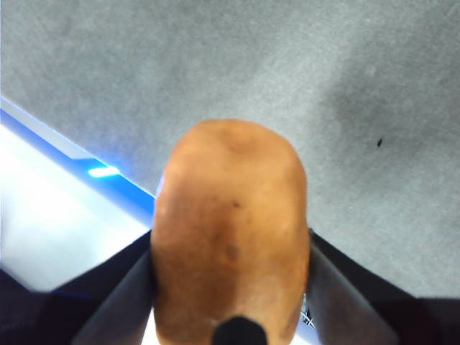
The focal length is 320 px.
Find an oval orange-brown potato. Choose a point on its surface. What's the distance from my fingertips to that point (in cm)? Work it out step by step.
Where the fingertips would meet: at (235, 233), depth ≈ 13.4 cm
Oval orange-brown potato: at (231, 238), depth ≈ 8.6 cm
Ahead = object depth - fingertip depth = 8.6 - 13.4 = -4.8 cm
Right of the fingertips ≈ -0.1 cm
Down from the fingertips ≈ -0.8 cm
Total distance = √(ahead² + right² + down²) = √((-4.8)² + (-0.1)² + (-0.8)²) = 4.9 cm
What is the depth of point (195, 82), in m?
0.249
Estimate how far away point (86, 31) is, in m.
0.261
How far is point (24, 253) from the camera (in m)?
0.320
